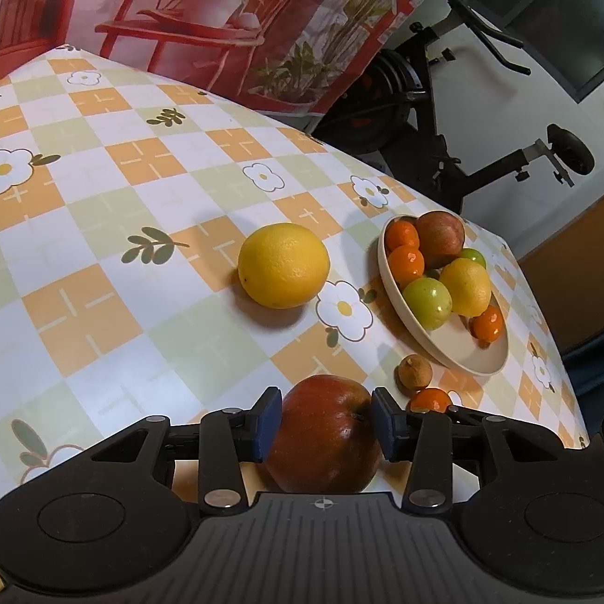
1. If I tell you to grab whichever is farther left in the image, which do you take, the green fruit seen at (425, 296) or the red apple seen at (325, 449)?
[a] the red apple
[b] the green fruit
[a]
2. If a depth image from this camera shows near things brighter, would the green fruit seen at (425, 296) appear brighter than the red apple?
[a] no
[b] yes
[a]
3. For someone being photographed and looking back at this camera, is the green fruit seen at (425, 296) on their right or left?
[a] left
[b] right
[a]
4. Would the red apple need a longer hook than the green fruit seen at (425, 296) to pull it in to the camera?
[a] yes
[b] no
[b]
